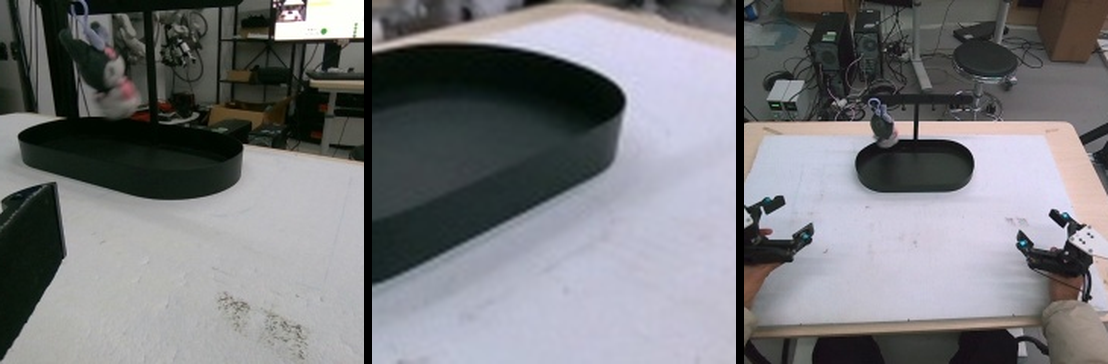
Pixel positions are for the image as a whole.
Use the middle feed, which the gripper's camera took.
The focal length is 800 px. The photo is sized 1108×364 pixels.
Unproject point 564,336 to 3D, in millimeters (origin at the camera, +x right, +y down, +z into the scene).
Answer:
(3, 59, 313)

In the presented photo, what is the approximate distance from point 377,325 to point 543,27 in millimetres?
546

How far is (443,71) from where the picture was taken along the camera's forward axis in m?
0.529

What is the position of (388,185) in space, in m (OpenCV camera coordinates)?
(-0.085, 0.002, 0.405)

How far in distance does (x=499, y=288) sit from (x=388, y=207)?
8.1cm

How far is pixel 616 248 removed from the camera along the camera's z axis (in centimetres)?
38.6

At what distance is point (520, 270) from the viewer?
352 mm

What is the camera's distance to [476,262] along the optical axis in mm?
353

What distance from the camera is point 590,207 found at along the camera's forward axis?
0.426 m

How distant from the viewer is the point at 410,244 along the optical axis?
32.2cm

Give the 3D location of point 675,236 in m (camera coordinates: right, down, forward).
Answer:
(0.055, 0.027, 0.407)

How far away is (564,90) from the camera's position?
52.0 cm

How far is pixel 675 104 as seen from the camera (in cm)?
60.7

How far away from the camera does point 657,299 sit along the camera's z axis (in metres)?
0.349
